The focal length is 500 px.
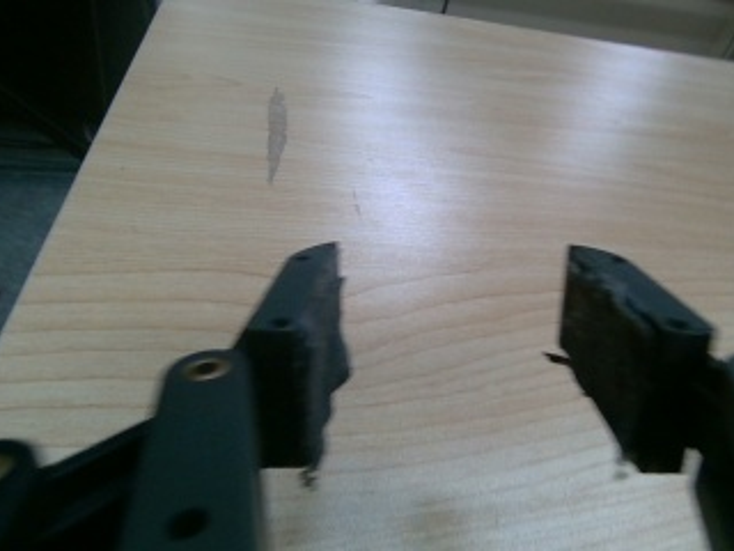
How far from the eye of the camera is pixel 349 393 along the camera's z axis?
0.464 ft

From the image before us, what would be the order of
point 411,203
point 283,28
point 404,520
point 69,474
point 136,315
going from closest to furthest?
point 69,474 < point 404,520 < point 136,315 < point 411,203 < point 283,28

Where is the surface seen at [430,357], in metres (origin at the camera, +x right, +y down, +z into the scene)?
(0.020, 0.025, 0.155)

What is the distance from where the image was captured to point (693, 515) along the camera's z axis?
128 millimetres

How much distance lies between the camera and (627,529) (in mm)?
123

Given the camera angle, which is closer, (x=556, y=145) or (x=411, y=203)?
(x=411, y=203)

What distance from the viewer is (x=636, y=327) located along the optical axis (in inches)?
2.93

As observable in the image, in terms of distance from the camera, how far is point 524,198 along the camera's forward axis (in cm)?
23.3

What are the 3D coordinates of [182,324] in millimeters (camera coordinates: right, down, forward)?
(-54, 14, 150)

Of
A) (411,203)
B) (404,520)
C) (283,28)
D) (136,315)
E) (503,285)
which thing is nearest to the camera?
(404,520)

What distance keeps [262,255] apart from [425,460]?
8.9cm

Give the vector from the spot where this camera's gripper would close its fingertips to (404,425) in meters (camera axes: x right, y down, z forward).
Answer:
(-0.008, 0.039, 0.026)

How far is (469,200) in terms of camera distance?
223 mm

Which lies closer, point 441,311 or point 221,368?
point 221,368

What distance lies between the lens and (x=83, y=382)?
0.133 metres

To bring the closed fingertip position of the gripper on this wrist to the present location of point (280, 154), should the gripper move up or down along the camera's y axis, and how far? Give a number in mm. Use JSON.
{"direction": "up", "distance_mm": 56}

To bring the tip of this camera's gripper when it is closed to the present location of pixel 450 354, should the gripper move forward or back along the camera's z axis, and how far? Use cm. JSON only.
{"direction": "forward", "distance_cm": 4.7}

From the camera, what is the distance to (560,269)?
0.197 meters

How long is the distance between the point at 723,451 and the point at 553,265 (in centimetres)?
14.2

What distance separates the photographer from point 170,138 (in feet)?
0.726

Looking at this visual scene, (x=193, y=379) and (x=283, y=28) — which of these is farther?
(x=283, y=28)

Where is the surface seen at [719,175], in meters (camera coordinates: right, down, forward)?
(0.217, -0.062, 0.290)

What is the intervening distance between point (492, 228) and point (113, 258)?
143 mm

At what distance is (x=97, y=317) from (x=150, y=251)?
3.1 cm

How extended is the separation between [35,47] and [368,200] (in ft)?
3.756

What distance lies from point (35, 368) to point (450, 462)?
110mm

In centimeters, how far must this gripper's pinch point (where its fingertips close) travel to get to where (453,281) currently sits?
7.4
